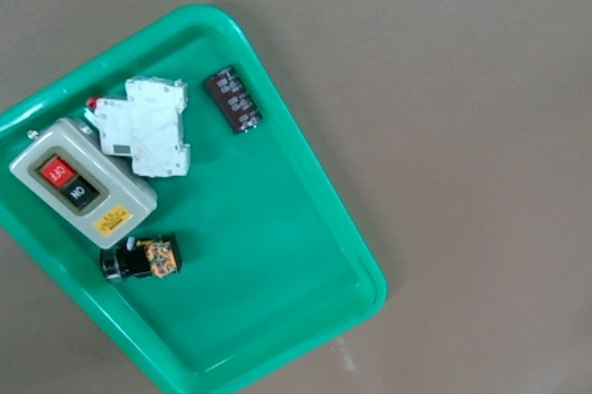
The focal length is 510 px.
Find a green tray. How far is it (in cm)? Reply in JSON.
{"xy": [280, 274], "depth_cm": 53.4}
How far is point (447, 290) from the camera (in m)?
0.589
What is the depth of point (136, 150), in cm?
42.1
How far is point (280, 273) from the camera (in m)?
0.533
